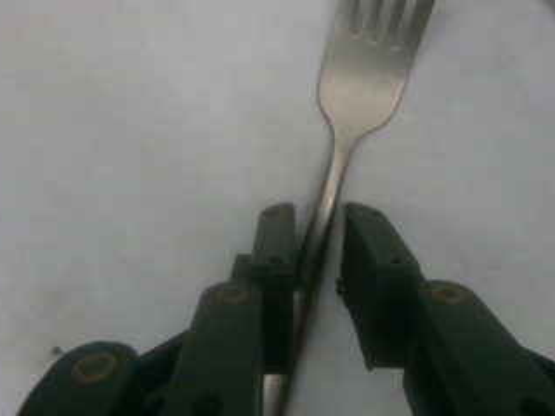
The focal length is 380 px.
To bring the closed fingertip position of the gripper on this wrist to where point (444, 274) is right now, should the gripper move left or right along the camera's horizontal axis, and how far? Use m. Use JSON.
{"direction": "right", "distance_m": 0.038}

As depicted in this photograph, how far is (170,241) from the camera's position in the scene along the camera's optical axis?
0.377 feet

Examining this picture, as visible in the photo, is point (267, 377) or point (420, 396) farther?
point (267, 377)

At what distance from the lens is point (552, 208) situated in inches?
4.21

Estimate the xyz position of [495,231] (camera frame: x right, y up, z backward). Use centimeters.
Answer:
(6.4, -0.7, -10.8)

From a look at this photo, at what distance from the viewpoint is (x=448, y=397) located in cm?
5.3

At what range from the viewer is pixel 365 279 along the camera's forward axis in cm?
7.6

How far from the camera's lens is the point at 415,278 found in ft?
0.230

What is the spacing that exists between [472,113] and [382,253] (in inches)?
2.36

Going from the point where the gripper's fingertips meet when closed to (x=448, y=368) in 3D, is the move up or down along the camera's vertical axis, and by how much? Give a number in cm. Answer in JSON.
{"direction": "down", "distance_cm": 1.7}

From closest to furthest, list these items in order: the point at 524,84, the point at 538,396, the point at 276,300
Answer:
the point at 538,396 → the point at 276,300 → the point at 524,84

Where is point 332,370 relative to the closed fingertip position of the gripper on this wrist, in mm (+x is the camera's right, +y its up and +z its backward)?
(6, -44, -4)

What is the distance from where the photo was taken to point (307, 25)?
0.348 ft

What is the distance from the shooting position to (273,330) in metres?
0.073

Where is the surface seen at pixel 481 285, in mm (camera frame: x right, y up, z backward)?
(61, -23, -110)

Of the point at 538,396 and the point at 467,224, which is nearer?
the point at 538,396

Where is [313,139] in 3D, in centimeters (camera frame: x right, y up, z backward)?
(1.0, 2.0, -10.9)

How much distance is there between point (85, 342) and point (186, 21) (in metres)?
0.103

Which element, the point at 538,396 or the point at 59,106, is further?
the point at 59,106

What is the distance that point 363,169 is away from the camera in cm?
10.9

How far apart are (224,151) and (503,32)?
8.6 cm

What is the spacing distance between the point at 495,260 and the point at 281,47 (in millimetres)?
88

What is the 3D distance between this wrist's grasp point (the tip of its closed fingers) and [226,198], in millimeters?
28

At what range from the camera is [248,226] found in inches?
4.45

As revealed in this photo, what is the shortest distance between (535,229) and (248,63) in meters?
0.096

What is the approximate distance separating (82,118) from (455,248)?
11.7 centimetres

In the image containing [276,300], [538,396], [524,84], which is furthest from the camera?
[524,84]
